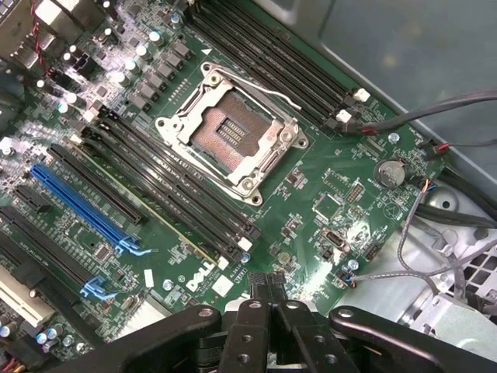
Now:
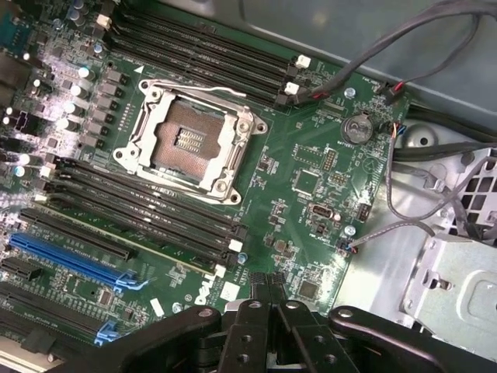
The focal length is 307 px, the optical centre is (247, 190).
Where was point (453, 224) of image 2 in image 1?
[450, 290]
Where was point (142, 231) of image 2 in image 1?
[159, 202]
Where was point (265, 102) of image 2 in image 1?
[314, 120]
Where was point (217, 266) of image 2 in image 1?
[221, 258]
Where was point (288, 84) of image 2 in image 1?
[342, 111]
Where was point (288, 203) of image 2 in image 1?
[304, 220]
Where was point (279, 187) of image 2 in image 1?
[301, 203]
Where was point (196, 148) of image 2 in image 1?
[236, 142]
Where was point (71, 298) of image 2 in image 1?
[70, 243]
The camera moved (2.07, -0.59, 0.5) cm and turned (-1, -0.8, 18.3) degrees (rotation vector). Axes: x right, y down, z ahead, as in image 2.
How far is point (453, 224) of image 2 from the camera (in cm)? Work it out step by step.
Match in image 1: (450, 290)
Lens distortion: small
Without the rotation = (450, 290) rotated by (1, 0.8, -18.3) degrees = (476, 215)
Disparity in x = 476 - 453 = 23 px
Pixels from centre = 476 - 247 = 229 px
Depth = (focal length × move right - pixels from centre × move ahead) / disparity = (307 × 2.07 - 229 × 0.5) / 23 = (635.49 - 114.5) / 23 = 520.99 / 23 = 22.7 cm
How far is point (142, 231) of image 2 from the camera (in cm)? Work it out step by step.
Match in image 1: (159, 202)
Lens distortion: small
Without the rotation = (159, 202) rotated by (1, 0.8, -18.3) degrees = (171, 223)
Disparity in x = 171 - 142 = 29 px
Pixels from centre = 171 - 247 = -76 px
Depth = (focal length × move right - pixels from centre × move ahead) / disparity = (307 × 2.07 - (-76) × 0.5) / 29 = (635.49 - (-38)) / 29 = 673.49 / 29 = 23.2 cm
